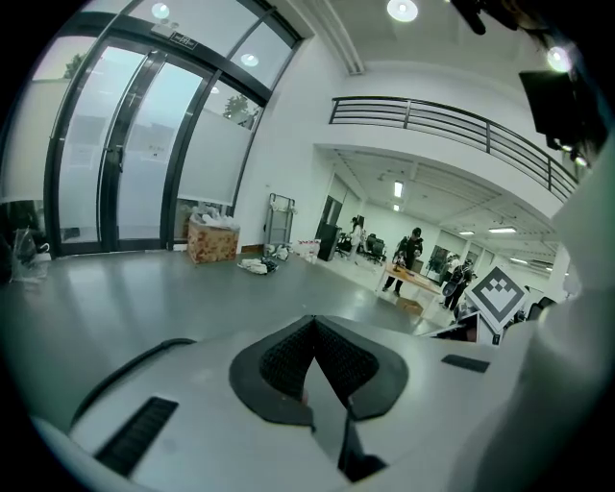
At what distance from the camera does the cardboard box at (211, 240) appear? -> 160.7 cm
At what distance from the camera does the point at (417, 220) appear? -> 535.7 cm
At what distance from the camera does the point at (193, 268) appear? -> 141.6 cm
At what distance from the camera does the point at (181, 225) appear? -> 160.8 cm
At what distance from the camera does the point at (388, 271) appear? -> 221.1 cm
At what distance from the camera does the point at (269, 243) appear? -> 247.8 cm
